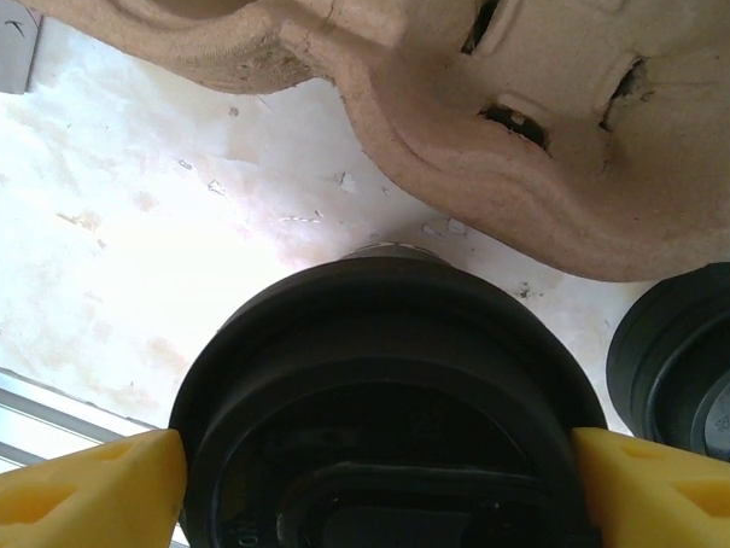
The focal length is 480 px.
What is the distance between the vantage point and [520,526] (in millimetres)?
82

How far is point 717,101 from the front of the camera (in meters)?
0.107

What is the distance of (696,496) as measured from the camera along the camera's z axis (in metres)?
0.070

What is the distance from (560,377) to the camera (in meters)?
0.094

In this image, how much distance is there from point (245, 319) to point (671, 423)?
6.31 inches

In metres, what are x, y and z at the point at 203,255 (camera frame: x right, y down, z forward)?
(-0.070, -0.008, 0.206)

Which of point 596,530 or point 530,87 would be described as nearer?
point 596,530

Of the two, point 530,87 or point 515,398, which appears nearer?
point 515,398

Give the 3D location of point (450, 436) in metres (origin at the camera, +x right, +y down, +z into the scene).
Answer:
(0.015, 0.028, 0.082)

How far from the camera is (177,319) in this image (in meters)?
0.214

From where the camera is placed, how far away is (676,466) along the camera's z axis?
0.237 ft

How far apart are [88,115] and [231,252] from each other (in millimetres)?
80

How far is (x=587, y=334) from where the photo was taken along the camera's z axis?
0.202 metres

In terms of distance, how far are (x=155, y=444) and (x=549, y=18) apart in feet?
0.469

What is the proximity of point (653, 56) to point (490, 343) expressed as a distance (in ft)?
0.331

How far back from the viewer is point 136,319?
0.216 meters
